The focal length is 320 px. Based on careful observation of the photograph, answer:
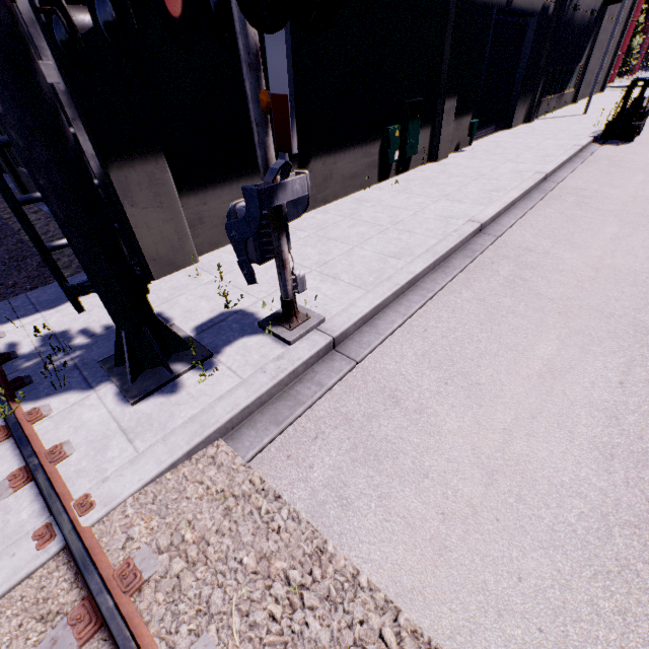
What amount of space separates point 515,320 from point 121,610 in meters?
5.34

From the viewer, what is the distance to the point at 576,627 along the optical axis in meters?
2.20

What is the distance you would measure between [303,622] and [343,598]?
305mm

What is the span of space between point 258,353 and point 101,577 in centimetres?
250

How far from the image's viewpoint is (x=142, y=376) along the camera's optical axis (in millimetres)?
3939

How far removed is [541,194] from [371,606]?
10.6 m

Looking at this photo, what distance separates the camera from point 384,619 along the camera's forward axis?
7.31ft

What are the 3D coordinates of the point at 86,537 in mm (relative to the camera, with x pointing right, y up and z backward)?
(-1878, -1686, -2562)

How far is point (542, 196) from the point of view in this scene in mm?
9008

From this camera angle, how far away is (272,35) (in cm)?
260

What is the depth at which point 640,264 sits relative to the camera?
19.4ft

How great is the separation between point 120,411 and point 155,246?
131 inches

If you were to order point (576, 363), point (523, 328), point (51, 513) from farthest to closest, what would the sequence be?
1. point (523, 328)
2. point (576, 363)
3. point (51, 513)

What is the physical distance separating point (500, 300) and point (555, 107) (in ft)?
83.0

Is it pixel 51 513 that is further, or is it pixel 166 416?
pixel 166 416

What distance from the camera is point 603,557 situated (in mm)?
2492

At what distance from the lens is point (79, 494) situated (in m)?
2.88

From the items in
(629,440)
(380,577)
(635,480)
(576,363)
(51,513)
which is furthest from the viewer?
(576,363)

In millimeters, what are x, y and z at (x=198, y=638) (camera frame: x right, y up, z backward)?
(-818, -2034, -2104)

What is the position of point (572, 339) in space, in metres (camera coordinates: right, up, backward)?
(3.40, -0.20, -4.45)

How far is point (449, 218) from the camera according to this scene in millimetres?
7586

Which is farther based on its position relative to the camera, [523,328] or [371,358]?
[523,328]

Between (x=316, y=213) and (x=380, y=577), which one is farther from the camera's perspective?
(x=316, y=213)
